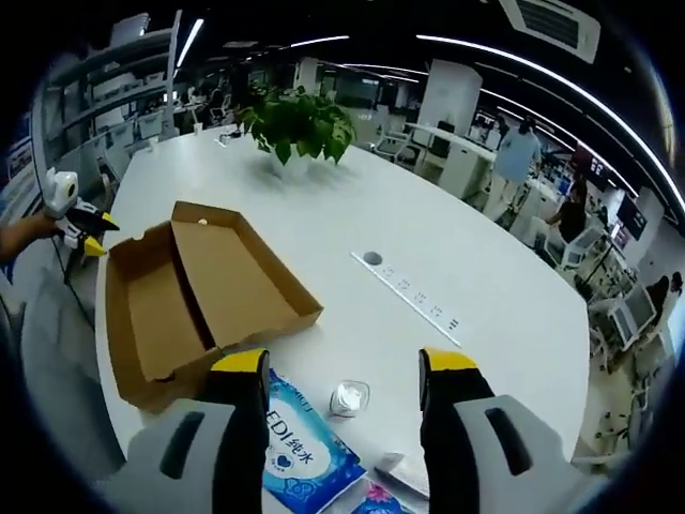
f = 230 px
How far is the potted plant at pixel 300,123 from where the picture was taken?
It's 54.9 centimeters away.

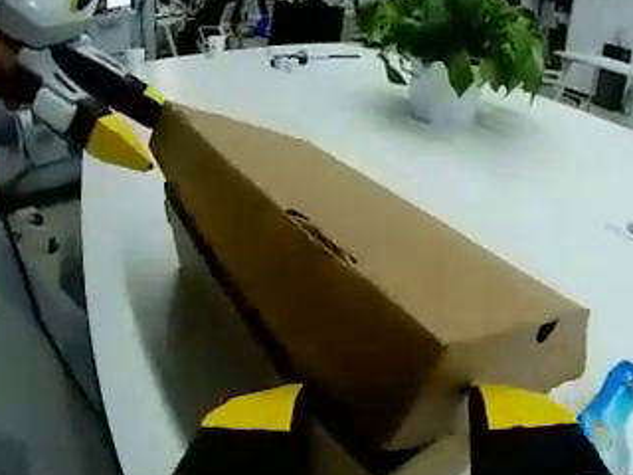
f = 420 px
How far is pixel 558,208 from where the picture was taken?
It's 47.7 centimeters away.

